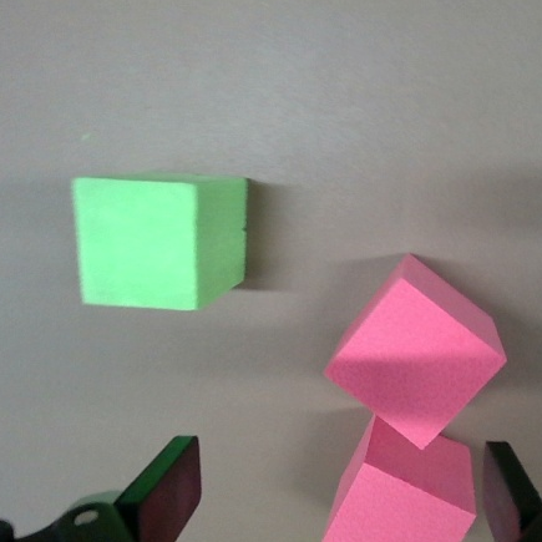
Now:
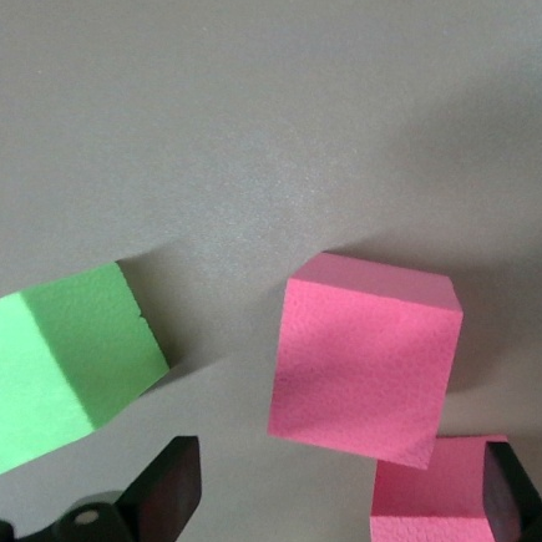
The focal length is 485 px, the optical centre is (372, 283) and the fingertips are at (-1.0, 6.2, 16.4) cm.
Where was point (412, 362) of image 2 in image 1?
[454, 375]
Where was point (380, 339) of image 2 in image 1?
[440, 349]
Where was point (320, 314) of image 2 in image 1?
[408, 312]
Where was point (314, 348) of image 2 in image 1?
[389, 333]
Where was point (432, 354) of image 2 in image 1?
[471, 377]
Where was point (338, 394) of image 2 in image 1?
[389, 371]
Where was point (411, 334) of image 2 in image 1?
[464, 357]
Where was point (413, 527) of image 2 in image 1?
[390, 483]
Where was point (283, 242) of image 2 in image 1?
[383, 230]
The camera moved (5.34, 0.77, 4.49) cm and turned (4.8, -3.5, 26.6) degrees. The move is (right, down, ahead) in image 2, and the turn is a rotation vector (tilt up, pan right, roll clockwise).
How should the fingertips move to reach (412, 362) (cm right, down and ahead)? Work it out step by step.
Same point in image 1: (454, 375)
Lens distortion: small
Without the rotation = (454, 375) rotated by (-4.8, 3.5, -26.6) degrees = (529, 363)
Disparity in x = 529 − 412 = 117 px
Pixels from centre = 529 − 372 = 157 px
Depth = (focal length × move right − pixels from centre × move ahead) / disparity = (485 × 5.34 − 157 × 4.49) / 117 = (2589.9 − 704.93) / 117 = 1884.97 / 117 = 16.1 cm
Right of the camera = (x − centre x) × depth / focal length = (412 − 372) × 16.1 / 485 = 1.3 cm
Down from the camera = (y − centre y) × depth / focal length = (362 − 283) × 16.1 / 485 = 2.6 cm
From the fingertips = (right, down, depth) − fingertips = (1.3, 2.6, 16.1) − (-1.0, 6.2, 16.4) = (2.3, -3.6, -0.3) cm
Between the fingers? no
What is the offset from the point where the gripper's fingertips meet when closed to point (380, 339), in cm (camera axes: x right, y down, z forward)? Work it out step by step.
Same point in image 1: (440, 349)
Lens distortion: small
Without the rotation = (440, 349) rotated by (-4.8, 3.5, -26.6) degrees = (503, 345)
Disparity in x = 503 − 380 = 123 px
Pixels from centre = 503 − 372 = 131 px
Depth = (focal length × move right − pixels from centre × move ahead) / disparity = (485 × 5.34 − 131 × 4.49) / 123 = (2589.9 − 588.19) / 123 = 2001.71 / 123 = 16.3 cm
Right of the camera = (x − centre x) × depth / focal length = (380 − 372) × 16.3 / 485 = 0.3 cm
Down from the camera = (y − centre y) × depth / focal length = (339 − 283) × 16.3 / 485 = 1.9 cm
From the fingertips = (right, down, depth) − fingertips = (0.3, 1.9, 16.3) − (-1.0, 6.2, 16.4) = (1.3, -4.3, -0.1) cm
Between the fingers? no
